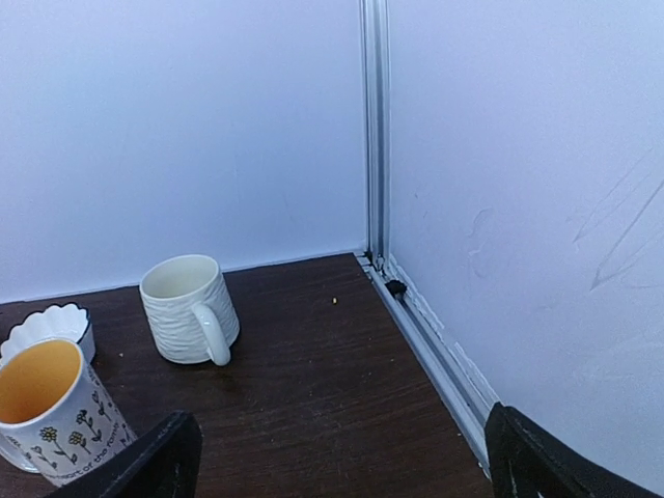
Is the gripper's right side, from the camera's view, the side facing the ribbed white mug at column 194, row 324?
no
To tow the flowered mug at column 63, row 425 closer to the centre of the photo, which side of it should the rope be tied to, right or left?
right
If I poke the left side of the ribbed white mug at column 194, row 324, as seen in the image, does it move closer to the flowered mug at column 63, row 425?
no
